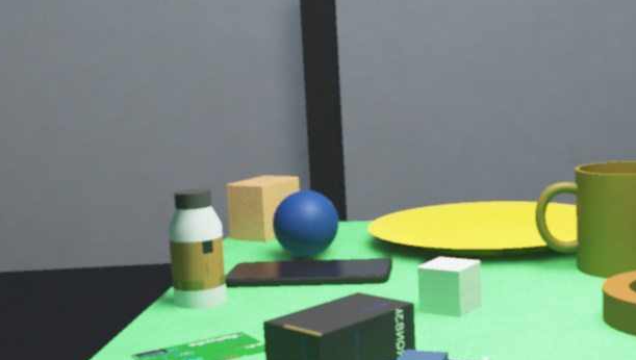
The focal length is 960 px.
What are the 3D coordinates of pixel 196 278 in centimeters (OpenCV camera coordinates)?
(-10.0, 8.1, 79.5)

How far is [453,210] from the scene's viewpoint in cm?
110.6

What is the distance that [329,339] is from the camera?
1.909 ft

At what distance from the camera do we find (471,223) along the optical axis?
1076 mm

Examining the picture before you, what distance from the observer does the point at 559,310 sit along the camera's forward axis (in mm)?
728

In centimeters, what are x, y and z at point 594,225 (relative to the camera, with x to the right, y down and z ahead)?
(23.7, 3.9, 81.5)

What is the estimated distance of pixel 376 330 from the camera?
0.610 m

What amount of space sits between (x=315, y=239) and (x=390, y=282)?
121 mm

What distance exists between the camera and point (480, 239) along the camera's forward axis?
38.82 inches

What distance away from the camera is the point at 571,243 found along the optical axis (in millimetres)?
844

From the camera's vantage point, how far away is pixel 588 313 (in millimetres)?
714

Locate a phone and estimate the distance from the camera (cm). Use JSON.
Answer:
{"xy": [309, 273], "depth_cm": 86.5}

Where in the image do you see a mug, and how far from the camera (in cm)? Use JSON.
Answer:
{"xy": [619, 217], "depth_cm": 79.9}

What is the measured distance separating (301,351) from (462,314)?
0.183 metres
